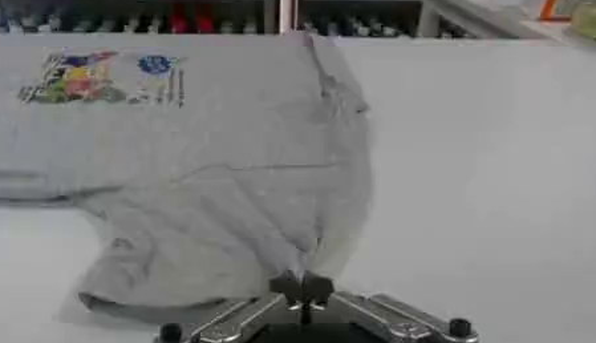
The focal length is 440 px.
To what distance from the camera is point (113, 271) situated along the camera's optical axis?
0.228m

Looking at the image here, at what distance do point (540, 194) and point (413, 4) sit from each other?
4.414 feet

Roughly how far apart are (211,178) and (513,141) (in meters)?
0.263

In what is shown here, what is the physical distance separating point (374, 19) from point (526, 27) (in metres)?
0.788

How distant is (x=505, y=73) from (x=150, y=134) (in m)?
0.418

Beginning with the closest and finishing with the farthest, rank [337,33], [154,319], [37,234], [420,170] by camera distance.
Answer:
1. [154,319]
2. [37,234]
3. [420,170]
4. [337,33]

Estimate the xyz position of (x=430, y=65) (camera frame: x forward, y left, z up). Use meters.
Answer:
(0.542, -0.161, 0.127)

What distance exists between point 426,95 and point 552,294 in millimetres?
270

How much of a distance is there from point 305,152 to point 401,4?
1332 mm

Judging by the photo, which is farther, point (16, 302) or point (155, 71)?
point (155, 71)

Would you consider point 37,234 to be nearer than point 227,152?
Yes

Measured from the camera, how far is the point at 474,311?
8.84 inches

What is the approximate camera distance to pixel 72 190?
287mm

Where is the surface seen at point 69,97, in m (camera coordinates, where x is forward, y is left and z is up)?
(0.409, 0.214, 0.069)

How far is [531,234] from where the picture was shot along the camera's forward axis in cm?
28.1

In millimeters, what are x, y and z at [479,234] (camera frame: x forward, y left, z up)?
(278, -115, -40)

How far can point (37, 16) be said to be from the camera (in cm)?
132.5

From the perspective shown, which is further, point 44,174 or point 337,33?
point 337,33

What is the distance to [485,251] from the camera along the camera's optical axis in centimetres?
26.3

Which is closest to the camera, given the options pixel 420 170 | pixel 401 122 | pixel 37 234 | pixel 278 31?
pixel 37 234

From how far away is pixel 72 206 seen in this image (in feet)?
0.918

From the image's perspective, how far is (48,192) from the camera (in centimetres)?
28.5

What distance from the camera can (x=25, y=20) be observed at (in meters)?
1.307
